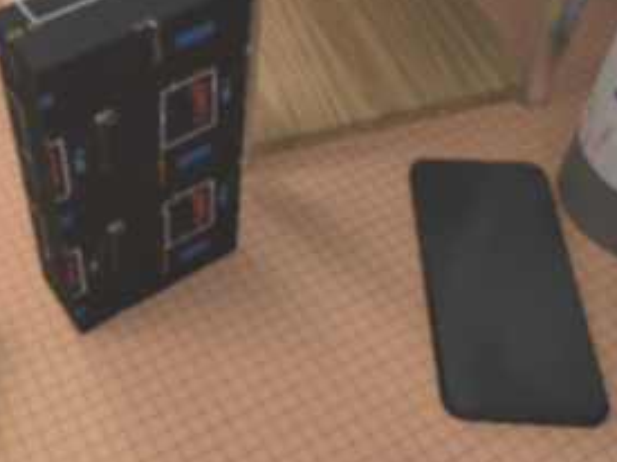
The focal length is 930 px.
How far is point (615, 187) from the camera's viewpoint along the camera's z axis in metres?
0.466

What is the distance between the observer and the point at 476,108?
21.55 inches

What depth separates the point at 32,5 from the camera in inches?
12.51

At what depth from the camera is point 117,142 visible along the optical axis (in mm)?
351

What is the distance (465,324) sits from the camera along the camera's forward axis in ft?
1.480

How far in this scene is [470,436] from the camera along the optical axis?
42.7 centimetres
